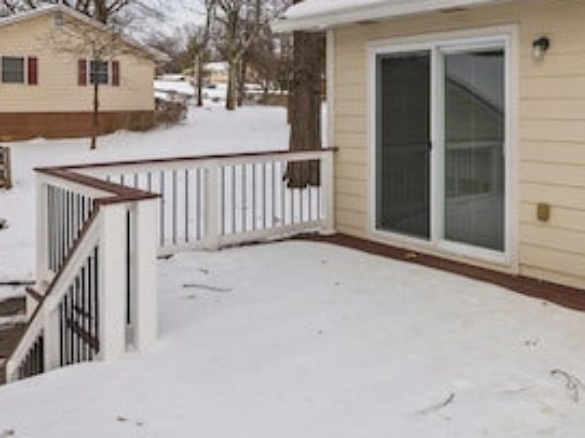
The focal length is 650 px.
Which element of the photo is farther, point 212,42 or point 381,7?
point 212,42

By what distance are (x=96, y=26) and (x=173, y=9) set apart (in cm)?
800

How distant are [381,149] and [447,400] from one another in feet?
11.1

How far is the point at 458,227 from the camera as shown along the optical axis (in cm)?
533

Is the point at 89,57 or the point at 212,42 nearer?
the point at 89,57

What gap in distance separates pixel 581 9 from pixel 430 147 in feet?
5.80

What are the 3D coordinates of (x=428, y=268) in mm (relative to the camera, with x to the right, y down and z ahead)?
(1077, 387, 5072)

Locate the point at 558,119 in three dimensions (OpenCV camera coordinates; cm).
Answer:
(188, -69, 430)

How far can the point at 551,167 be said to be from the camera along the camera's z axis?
4.41m

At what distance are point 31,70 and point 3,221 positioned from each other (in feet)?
35.7

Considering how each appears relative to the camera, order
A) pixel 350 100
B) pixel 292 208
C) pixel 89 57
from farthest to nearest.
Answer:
pixel 89 57, pixel 292 208, pixel 350 100

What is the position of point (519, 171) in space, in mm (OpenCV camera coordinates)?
(1701, -344, 4650)

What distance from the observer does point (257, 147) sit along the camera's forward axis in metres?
16.5

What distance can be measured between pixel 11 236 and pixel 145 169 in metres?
3.85

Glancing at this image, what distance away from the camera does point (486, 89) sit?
486 cm

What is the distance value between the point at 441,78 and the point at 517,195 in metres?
1.20

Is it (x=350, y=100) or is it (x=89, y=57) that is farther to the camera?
(x=89, y=57)

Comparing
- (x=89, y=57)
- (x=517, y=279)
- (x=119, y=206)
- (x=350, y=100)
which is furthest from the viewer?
(x=89, y=57)

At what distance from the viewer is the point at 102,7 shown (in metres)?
22.4

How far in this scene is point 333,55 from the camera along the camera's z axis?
6.38m

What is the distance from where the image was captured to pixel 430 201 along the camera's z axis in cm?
548

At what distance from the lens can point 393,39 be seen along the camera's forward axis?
557 cm

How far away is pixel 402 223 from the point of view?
5.87 metres
